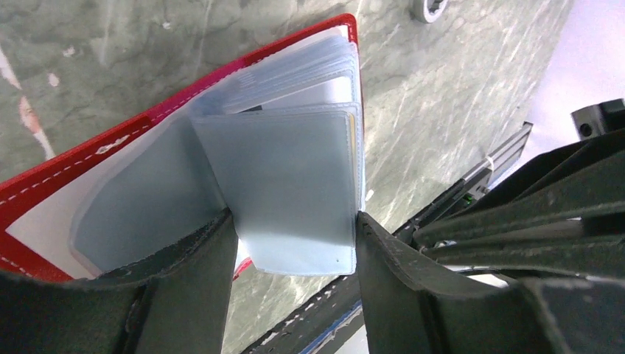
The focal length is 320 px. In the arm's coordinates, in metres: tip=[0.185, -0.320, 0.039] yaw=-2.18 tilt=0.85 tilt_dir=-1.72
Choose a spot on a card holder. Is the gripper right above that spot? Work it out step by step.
Card holder: pixel (278, 153)
Where the gripper would land: (298, 216)
Offset right in the picture: about -0.017 m
Offset up in the picture: about 0.042 m
Picture right, in the arm's axes = (cos(yaw), sin(yaw)) = (cos(-2.18), sin(-2.18)) = (-0.572, -0.820)
Picture up, in the arm's axes = (-sin(yaw), cos(yaw)) = (0.820, -0.572)
Move = offset right * picture right + offset up * picture up = -0.017 * (-0.572, -0.820) + 0.042 * (0.820, -0.572) = (0.044, -0.010) m
Goal = tip + move = (0.185, -0.320) + (0.044, -0.010) = (0.229, -0.330) m
Length of the move = sqrt(0.044^2 + (-0.010)^2) = 0.045 m
Lined up (within 0.02 m)? 0.045 >= 0.02, so no
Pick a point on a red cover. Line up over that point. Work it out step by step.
Red cover: pixel (31, 186)
Where the gripper would land: (298, 216)
Offset right in the picture: about -0.083 m
Offset up in the picture: about 0.041 m
Picture right, in the arm's axes = (cos(yaw), sin(yaw)) = (cos(-2.18), sin(-2.18)) = (-0.572, -0.820)
Picture up, in the arm's axes = (-sin(yaw), cos(yaw)) = (0.820, -0.572)
Move = offset right * picture right + offset up * picture up = -0.083 * (-0.572, -0.820) + 0.041 * (0.820, -0.572) = (0.081, 0.045) m
Goal = tip + move = (0.185, -0.320) + (0.081, 0.045) = (0.266, -0.275) m
Length of the move = sqrt(0.081^2 + 0.045^2) = 0.093 m
Lined up before moving (within 0.02 m)? 0.093 >= 0.02, so no
